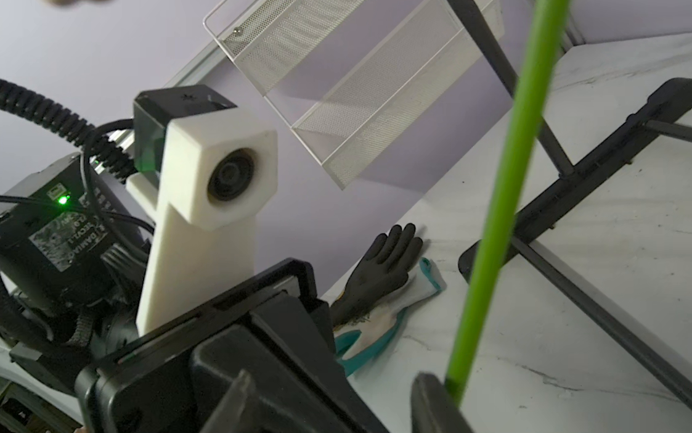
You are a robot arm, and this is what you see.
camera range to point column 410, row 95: 0.557 meters
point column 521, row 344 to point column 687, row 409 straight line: 0.127 meters
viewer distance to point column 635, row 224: 0.405 meters
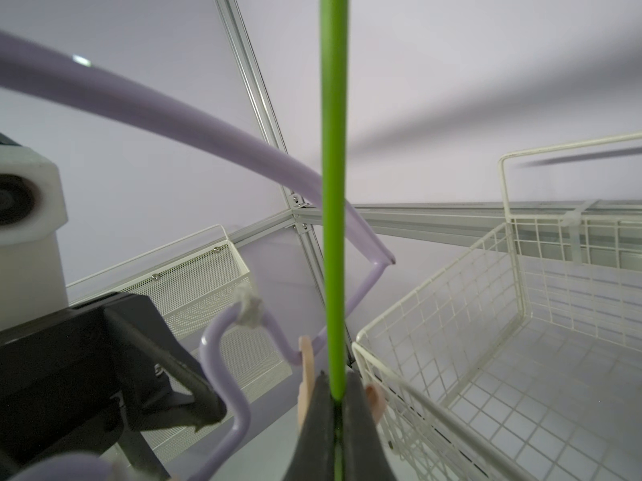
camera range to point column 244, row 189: 0.590 meters
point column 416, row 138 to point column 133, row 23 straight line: 0.539 meters
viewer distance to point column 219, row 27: 0.537 meters
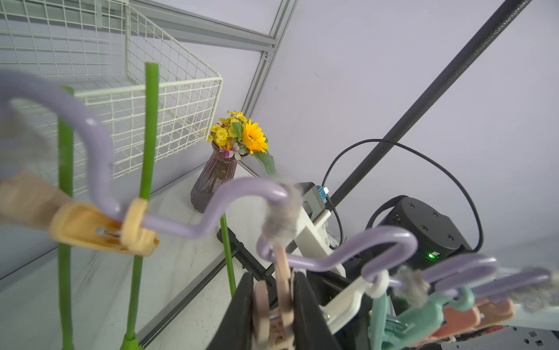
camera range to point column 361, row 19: 0.492 meters
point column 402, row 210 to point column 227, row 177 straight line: 0.392 meters
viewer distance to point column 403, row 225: 0.184 meters
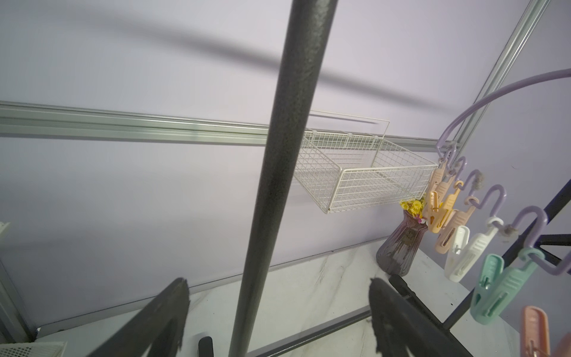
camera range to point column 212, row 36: 0.300 meters
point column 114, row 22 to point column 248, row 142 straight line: 0.234 meters
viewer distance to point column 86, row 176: 0.318 meters
